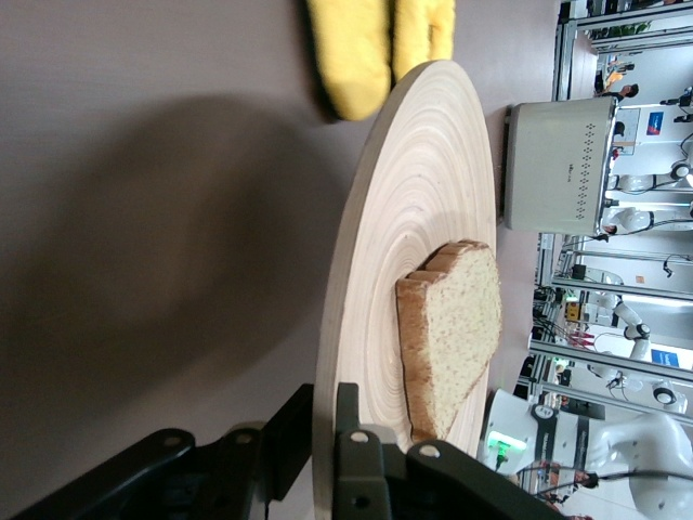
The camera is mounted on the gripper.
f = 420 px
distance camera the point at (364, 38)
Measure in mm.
Roughly 288 millimetres from the viewpoint.
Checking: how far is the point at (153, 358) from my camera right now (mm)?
Around 194 millimetres.
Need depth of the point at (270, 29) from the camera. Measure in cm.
The depth is 23.5 centimetres.
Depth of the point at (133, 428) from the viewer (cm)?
It's 19.0 centimetres away.
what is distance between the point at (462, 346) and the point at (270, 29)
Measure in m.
About 0.234 metres, straight-line.
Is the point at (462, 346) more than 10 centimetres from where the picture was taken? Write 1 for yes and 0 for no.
1
